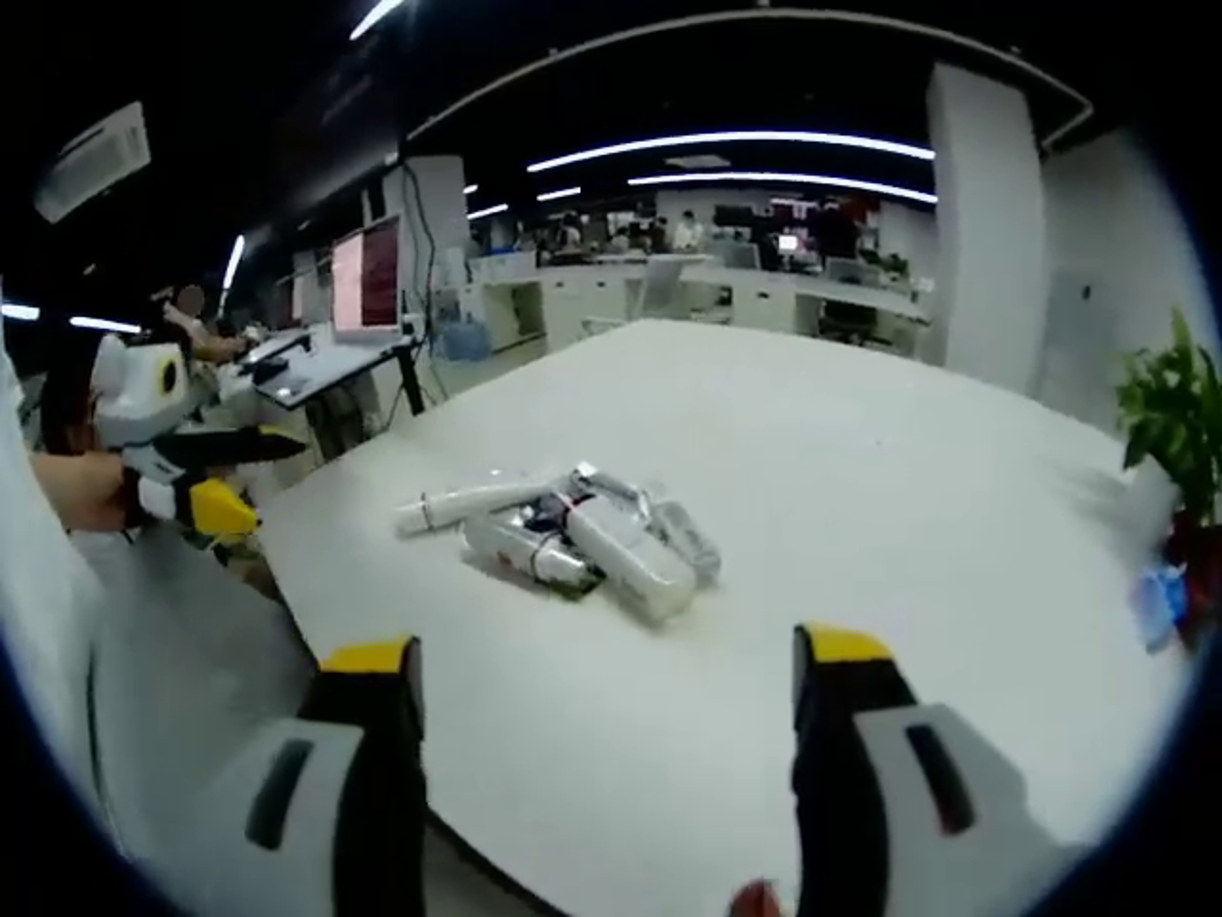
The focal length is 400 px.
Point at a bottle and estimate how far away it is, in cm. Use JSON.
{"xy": [638, 564], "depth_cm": 27.7}
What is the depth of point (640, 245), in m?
5.19
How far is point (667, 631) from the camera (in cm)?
26.9
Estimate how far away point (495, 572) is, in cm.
33.2
